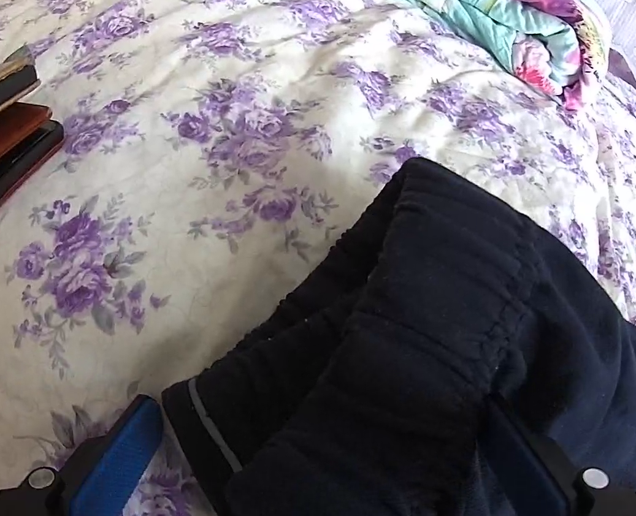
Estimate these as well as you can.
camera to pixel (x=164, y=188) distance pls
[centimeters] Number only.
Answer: 13.5
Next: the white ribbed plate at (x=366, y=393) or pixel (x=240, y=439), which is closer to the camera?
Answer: white ribbed plate not visible
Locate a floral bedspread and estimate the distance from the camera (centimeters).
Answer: (x=210, y=150), 15.1 centimetres
